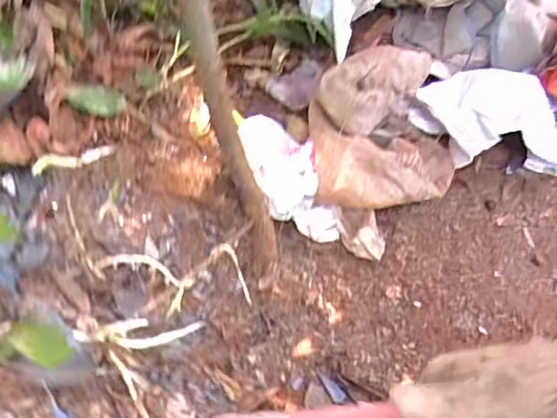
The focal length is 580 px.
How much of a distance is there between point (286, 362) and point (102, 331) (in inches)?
13.45

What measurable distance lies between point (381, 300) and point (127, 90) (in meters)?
0.663

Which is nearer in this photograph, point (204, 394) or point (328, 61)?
point (204, 394)

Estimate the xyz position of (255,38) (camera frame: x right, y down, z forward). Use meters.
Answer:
(-0.055, -0.409, 1.388)

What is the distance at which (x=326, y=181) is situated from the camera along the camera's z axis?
110.6cm

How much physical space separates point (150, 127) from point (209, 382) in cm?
53.6

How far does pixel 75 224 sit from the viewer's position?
3.656 ft

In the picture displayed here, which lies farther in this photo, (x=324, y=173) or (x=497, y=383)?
(x=324, y=173)

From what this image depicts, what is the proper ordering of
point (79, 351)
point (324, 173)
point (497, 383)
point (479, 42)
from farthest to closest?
point (479, 42) → point (324, 173) → point (79, 351) → point (497, 383)

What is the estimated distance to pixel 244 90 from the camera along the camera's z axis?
1410 millimetres

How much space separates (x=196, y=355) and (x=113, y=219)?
0.307 meters

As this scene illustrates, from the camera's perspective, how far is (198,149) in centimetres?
125.5

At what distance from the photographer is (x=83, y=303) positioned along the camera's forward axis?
40.13 inches

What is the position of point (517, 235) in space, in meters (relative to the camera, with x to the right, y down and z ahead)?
(0.518, 0.058, 1.251)

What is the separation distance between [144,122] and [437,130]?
2.109 ft

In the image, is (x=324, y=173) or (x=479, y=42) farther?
(x=479, y=42)

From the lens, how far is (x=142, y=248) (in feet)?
3.635

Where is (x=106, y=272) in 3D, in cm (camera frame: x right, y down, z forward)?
(-31.5, 11.6, 105.3)

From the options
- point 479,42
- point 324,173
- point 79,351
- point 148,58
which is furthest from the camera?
point 479,42

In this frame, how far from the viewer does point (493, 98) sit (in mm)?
1298

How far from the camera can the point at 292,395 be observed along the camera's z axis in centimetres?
106.6

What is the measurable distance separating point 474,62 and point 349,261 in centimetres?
61.7

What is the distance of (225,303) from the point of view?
1110 millimetres
